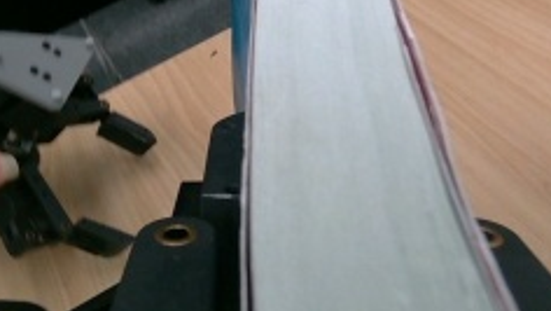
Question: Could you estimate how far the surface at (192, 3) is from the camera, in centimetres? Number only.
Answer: 154.5

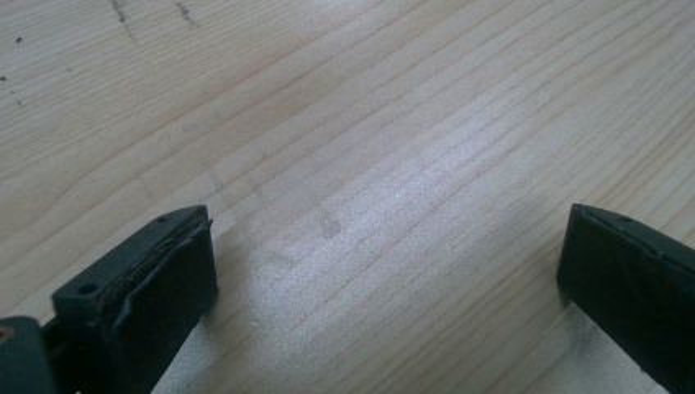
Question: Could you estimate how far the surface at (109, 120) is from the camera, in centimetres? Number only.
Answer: 11.8

